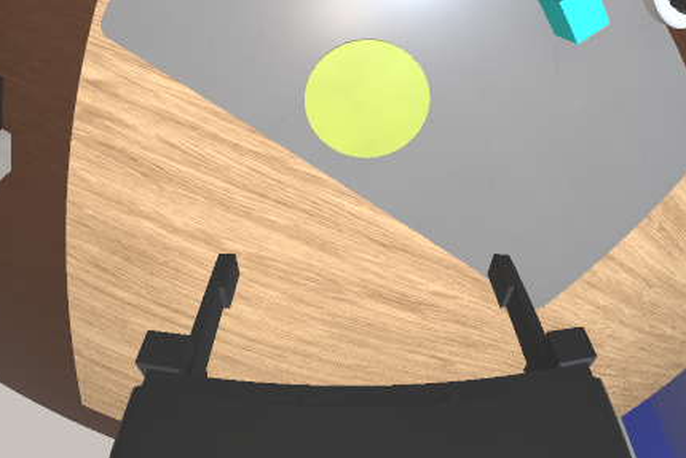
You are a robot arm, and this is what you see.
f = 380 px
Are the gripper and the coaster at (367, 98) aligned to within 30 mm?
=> yes
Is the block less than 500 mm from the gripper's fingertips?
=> yes
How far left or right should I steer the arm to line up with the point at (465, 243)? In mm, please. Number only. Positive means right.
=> 121
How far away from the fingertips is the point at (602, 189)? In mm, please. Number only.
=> 344
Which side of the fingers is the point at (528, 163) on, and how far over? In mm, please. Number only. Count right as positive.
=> 167
